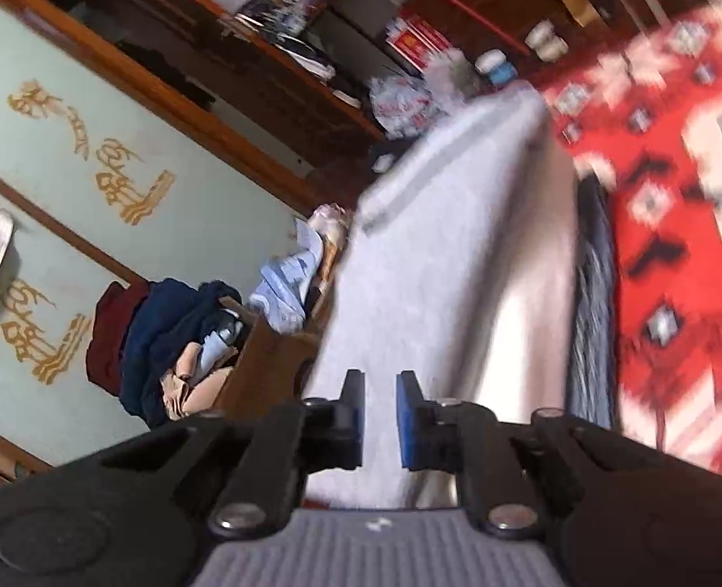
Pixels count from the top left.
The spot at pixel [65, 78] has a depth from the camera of 85in.
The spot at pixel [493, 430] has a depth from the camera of 3in.
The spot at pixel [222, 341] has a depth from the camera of 67in.
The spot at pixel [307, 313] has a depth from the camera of 79in.
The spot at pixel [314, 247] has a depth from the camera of 91in.
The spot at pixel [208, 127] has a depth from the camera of 102in.
